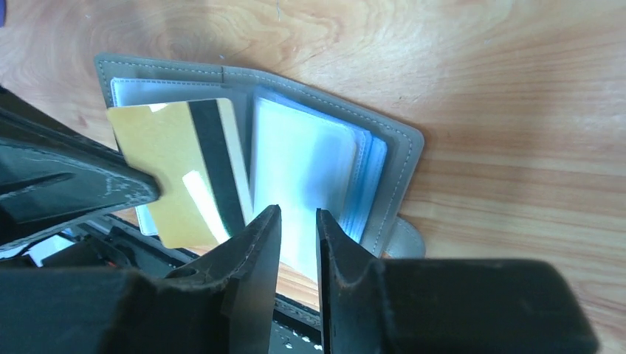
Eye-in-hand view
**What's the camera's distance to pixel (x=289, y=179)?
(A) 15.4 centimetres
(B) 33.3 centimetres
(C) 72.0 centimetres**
A

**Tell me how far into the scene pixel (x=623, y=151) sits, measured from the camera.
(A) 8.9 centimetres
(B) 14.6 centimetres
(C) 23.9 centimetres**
A

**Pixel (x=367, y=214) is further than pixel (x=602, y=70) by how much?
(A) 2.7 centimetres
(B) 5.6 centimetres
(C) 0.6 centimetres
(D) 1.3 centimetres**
B

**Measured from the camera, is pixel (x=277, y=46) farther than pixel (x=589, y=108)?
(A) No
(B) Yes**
B

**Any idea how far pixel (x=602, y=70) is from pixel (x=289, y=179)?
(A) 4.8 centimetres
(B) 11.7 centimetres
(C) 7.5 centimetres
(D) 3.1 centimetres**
B

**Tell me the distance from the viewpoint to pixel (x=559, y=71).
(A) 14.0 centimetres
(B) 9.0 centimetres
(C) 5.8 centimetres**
B

